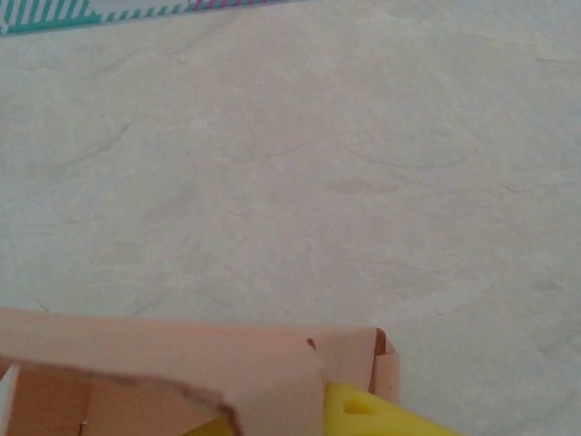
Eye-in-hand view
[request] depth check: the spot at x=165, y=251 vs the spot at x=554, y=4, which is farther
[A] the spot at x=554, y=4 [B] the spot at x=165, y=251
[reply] A
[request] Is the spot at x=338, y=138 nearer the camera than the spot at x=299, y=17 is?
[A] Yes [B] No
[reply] A
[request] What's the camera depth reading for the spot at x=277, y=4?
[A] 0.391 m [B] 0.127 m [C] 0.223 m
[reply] A
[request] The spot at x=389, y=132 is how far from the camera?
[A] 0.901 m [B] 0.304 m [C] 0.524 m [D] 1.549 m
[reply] B
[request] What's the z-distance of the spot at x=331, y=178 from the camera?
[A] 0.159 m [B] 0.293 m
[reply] B
